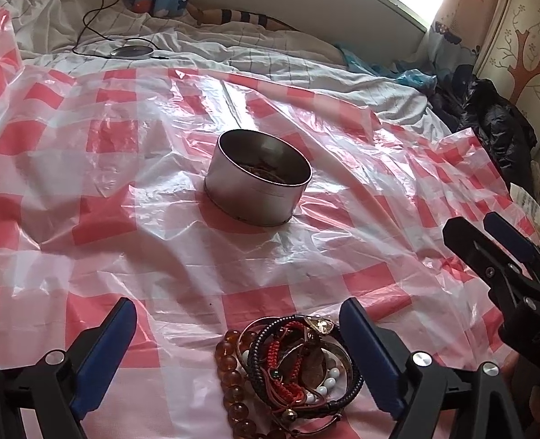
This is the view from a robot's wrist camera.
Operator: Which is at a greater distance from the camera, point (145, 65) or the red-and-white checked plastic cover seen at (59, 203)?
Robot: point (145, 65)
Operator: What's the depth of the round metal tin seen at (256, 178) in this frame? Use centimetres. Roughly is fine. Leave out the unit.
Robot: 22
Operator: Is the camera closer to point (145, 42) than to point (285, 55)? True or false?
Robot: true
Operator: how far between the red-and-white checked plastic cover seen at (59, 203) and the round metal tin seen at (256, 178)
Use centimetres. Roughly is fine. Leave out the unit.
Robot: 17
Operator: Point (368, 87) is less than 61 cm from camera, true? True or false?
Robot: false
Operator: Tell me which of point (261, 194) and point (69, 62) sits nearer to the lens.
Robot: point (261, 194)
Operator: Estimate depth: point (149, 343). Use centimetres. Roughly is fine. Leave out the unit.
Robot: 14
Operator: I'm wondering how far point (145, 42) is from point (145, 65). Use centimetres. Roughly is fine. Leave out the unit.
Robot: 17
